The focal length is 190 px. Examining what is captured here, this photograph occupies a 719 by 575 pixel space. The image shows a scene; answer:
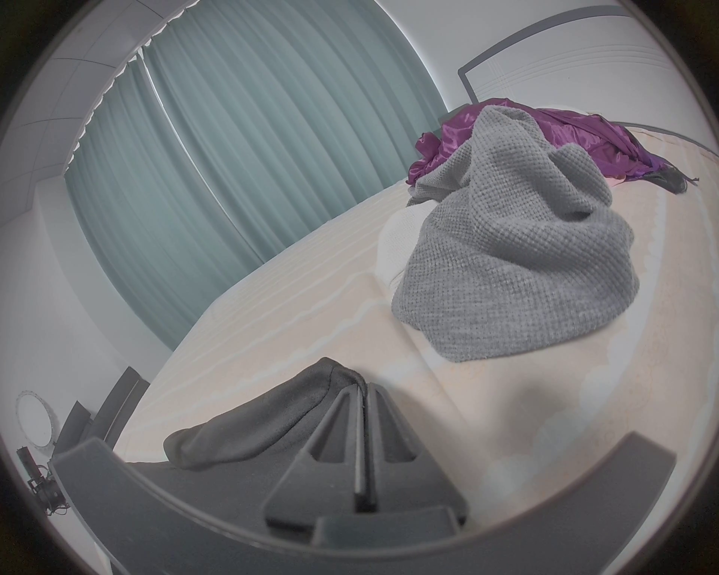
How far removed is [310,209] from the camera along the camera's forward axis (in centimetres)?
119.5

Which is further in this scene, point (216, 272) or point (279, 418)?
point (216, 272)

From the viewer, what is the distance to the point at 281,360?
185mm

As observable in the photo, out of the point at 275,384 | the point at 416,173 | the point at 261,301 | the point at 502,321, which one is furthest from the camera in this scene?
the point at 261,301

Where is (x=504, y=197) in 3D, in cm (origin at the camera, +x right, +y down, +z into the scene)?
(7.9, -4.9, 8.5)

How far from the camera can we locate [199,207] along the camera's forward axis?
3.492 ft

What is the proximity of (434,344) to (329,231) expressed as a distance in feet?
2.03

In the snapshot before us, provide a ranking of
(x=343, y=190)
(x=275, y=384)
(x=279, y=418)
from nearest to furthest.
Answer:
(x=279, y=418), (x=275, y=384), (x=343, y=190)

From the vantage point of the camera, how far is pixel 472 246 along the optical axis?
10.1 centimetres

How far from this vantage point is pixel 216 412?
0.16 meters

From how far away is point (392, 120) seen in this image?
100.5 centimetres

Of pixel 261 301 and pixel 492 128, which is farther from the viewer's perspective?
pixel 261 301

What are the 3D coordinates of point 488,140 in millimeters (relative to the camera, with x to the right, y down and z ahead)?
(75, -86, 83)

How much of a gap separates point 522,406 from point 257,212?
4.716ft

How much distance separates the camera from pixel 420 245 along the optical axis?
0.13 m

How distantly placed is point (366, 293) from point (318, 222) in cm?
116.0

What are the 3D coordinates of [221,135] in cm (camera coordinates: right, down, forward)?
(-88.6, -97.4, 87.3)

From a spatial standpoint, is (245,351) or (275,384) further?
(245,351)

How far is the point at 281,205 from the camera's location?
1159 mm

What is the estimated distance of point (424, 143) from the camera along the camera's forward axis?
0.657 feet

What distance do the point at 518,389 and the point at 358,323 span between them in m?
0.13

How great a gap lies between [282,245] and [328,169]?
0.58m

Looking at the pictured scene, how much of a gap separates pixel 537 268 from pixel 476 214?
0.04 m
